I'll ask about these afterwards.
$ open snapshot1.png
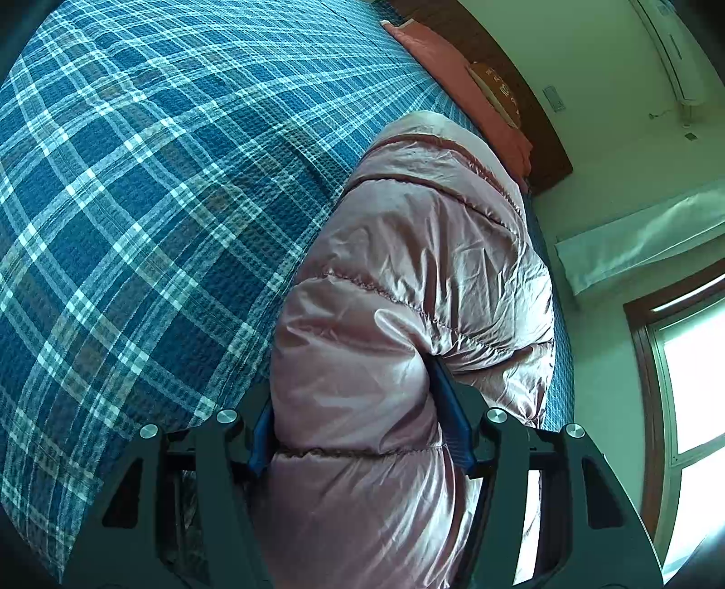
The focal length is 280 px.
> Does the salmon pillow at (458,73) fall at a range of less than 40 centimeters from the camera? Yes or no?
no
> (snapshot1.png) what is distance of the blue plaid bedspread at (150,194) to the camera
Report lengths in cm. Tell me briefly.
Roughly 9.7 centimeters from the viewpoint.
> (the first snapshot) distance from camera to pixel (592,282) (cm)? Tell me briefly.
About 72.6 centimeters from the camera.
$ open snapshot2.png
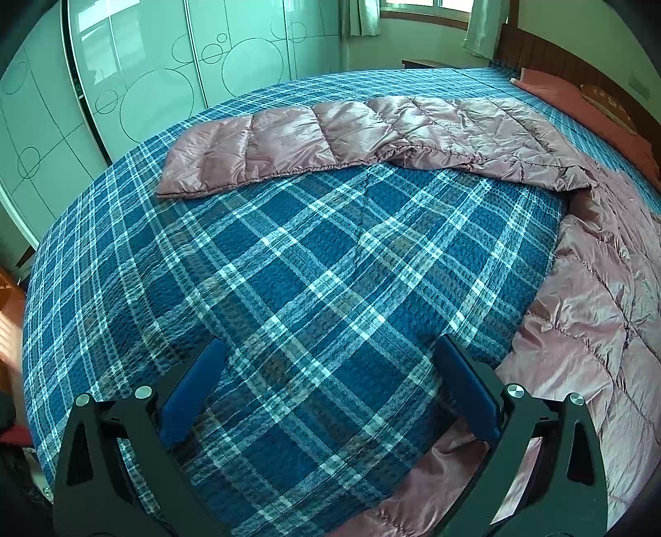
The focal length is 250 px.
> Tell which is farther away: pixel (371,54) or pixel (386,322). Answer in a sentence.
My answer is pixel (371,54).
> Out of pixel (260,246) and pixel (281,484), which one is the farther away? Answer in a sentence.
Pixel (260,246) sits farther back.
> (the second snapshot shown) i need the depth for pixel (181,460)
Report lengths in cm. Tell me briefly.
Estimated at 7.8 centimeters.
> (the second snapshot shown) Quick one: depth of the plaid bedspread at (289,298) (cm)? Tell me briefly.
Roughly 13.0 centimeters from the viewpoint.
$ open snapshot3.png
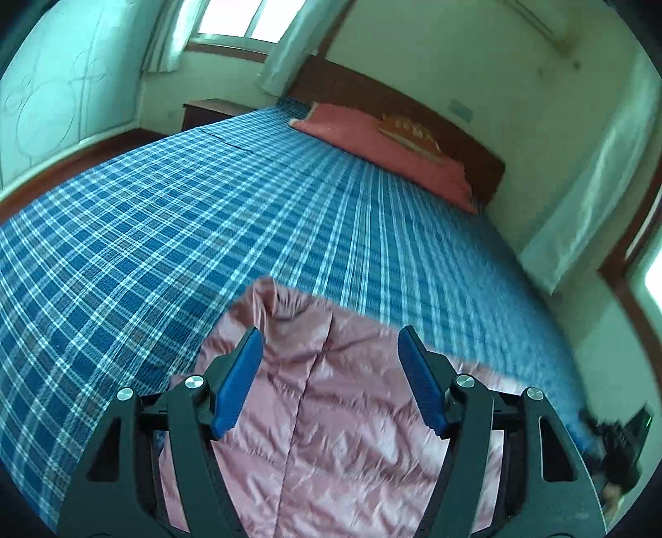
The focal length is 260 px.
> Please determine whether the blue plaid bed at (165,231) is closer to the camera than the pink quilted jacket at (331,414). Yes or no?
no
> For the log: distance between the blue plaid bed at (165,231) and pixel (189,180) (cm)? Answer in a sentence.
I'd say 16.8 centimeters.
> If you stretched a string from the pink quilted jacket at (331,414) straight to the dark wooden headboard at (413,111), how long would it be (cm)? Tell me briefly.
About 162.1 centimeters, straight-line.
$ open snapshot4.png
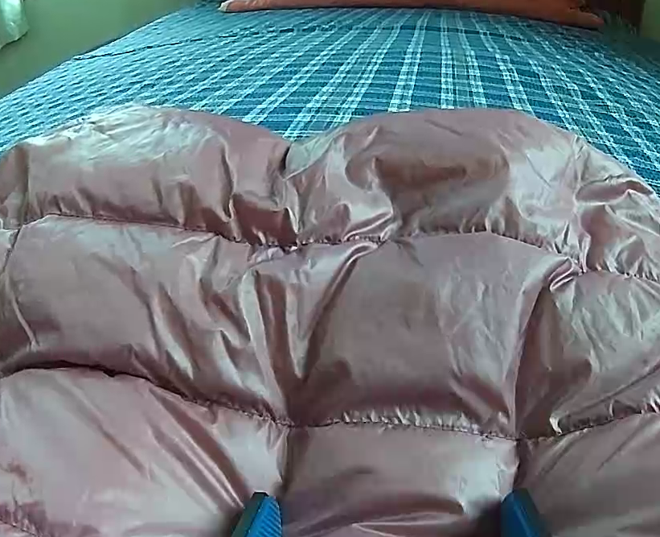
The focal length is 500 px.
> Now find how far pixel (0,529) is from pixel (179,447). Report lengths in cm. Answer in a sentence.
I'd say 5.7 centimeters.
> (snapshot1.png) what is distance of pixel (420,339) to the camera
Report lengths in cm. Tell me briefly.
9.8 centimeters, roughly.
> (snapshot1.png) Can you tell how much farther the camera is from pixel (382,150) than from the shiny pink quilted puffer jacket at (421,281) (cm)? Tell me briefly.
About 3.1 centimeters further away.
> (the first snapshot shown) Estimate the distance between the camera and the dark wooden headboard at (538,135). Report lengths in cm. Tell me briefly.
124.1 centimeters or so.
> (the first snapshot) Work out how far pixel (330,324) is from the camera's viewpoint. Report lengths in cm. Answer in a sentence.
I'd say 9.1 centimeters.
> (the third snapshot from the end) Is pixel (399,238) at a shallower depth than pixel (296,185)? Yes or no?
yes
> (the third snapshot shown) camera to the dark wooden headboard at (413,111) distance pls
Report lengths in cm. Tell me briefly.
128.6 centimeters.
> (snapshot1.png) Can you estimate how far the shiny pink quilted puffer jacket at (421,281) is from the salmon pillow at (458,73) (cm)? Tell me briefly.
129.8 centimeters
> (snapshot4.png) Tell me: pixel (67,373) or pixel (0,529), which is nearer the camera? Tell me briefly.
Pixel (0,529).
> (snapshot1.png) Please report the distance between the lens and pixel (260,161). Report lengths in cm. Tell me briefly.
Approximately 14.9 centimeters.
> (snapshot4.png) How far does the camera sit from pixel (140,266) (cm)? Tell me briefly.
About 14.5 centimeters.
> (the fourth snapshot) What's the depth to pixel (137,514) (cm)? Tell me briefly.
Around 9.9 centimeters.
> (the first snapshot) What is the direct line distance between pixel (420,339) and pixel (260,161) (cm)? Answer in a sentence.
My estimate is 13.8 centimeters.
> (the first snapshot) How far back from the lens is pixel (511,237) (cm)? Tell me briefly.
About 11.5 centimeters.
